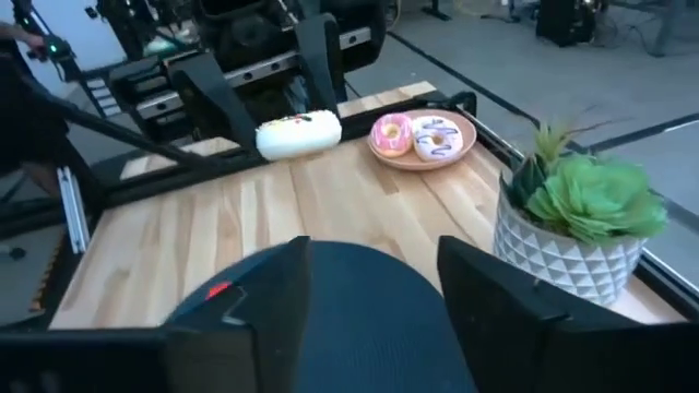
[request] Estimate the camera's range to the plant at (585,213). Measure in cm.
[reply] It's roughly 29.4cm from the lens.
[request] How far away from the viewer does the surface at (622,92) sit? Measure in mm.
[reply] Depth: 2360mm.
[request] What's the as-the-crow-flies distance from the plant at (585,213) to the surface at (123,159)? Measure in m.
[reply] That's roughly 0.934m.
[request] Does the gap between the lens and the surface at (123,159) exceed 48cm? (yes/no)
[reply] yes
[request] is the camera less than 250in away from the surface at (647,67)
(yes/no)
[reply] yes
